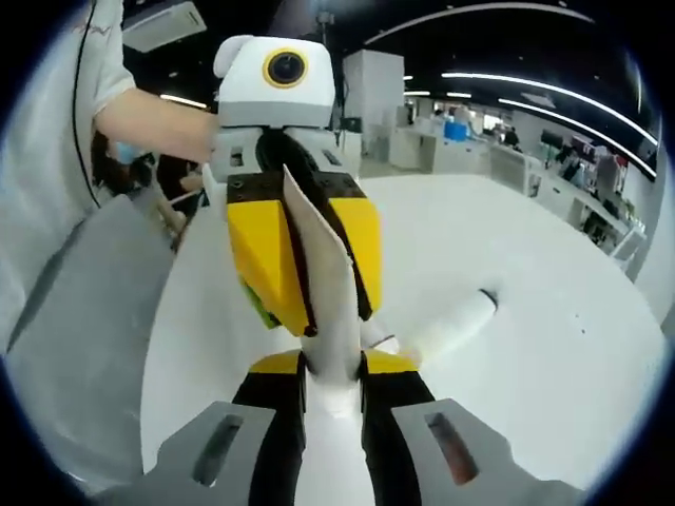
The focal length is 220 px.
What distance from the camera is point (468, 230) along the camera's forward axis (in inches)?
16.58

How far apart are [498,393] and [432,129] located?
3485mm

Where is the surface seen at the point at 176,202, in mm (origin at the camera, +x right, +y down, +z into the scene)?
(-1057, -345, 1201)

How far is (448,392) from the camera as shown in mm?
165

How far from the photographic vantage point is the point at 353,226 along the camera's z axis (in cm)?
9.4

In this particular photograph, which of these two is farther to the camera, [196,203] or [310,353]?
[196,203]

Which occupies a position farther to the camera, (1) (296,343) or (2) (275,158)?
(1) (296,343)

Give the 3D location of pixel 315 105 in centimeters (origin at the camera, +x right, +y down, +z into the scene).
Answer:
(-1.2, -9.9, 12.5)

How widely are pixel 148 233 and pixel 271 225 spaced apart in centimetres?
40.7

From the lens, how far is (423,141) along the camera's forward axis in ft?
10.264

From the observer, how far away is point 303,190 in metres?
0.115

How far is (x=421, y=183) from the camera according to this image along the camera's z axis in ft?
2.202

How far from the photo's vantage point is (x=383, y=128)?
12.773 feet

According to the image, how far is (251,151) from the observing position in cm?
11.3

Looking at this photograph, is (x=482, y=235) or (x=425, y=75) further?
(x=425, y=75)

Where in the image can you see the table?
[547,349]

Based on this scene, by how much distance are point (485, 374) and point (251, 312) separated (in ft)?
0.934

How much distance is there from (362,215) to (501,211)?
0.645 m
